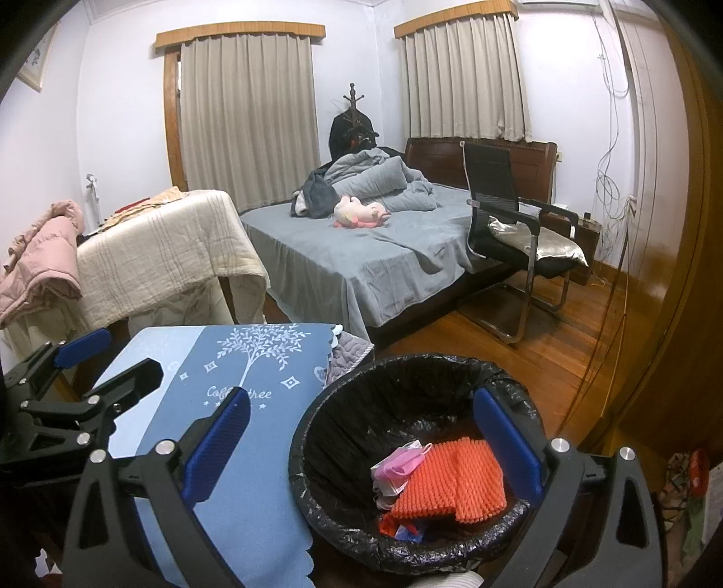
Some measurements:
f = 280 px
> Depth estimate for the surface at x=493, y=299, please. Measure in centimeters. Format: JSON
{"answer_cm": 159.1}
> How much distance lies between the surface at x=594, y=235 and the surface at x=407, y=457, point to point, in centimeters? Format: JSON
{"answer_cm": 229.9}
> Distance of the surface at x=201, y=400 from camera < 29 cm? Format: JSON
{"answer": false}
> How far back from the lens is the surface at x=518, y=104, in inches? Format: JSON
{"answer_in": 66.4}
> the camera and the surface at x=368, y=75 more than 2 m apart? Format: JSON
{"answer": true}
